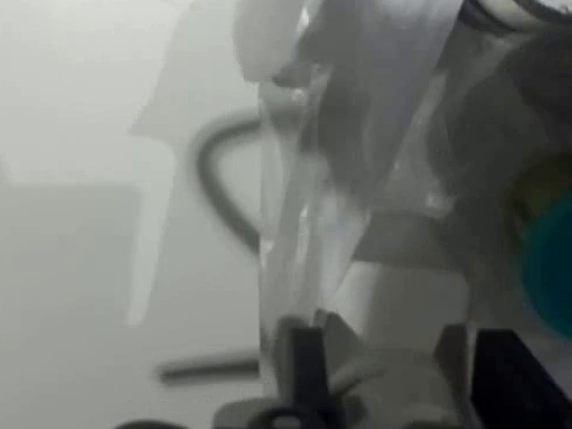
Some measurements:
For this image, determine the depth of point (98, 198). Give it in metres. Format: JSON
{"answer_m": 0.296}

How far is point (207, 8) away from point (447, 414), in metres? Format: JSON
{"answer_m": 0.174}

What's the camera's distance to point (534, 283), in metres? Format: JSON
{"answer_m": 0.243}

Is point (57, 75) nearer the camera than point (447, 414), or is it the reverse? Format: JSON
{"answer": "point (447, 414)"}

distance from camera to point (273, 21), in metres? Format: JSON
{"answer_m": 0.276}

